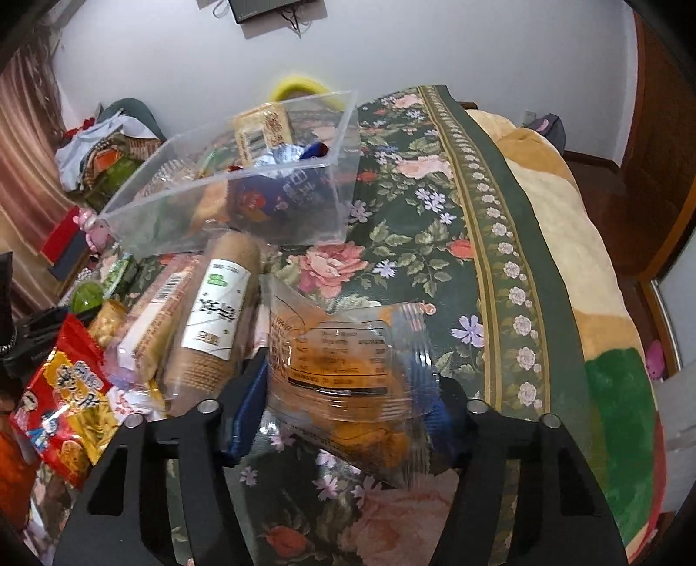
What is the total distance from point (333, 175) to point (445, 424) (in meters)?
0.133

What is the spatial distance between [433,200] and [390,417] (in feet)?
0.553

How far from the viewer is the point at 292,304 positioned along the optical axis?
10.7cm

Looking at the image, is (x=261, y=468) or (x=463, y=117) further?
(x=463, y=117)

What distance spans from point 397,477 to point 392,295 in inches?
3.74

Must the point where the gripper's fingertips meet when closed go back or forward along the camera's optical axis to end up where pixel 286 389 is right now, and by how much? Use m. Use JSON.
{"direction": "back", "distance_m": 0.037}

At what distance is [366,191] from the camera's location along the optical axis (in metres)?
0.222

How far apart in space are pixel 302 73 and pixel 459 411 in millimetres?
1445

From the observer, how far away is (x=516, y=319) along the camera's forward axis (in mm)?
122

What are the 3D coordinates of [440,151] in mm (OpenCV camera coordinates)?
(106, -146, 245)

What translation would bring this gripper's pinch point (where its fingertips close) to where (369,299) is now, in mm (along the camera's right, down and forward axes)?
(15, -30, 21)

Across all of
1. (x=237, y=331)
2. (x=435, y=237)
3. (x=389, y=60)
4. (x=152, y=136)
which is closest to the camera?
(x=237, y=331)

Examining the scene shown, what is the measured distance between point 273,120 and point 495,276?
8.85 inches

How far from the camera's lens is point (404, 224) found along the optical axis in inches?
7.33

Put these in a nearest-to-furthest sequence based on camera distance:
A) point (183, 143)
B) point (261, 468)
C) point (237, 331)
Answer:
point (261, 468), point (237, 331), point (183, 143)

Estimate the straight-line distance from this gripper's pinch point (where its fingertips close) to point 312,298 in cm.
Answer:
4.6

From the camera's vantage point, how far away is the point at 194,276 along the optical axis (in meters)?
0.146

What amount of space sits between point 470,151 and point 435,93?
278 mm

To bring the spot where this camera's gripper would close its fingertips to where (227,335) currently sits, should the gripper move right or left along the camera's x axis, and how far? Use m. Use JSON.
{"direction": "left", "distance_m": 0.059}

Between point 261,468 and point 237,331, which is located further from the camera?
point 237,331

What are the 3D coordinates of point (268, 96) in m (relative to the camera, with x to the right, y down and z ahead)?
(-0.372, -0.991, 1.096)

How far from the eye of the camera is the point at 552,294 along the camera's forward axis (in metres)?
0.123

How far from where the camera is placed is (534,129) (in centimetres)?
85.9

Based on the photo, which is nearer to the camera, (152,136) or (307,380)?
(307,380)

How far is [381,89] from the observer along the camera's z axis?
1.047 m

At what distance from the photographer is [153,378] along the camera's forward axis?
12.5 centimetres

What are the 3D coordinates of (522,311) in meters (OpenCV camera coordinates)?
(0.100, 0.013, 0.123)
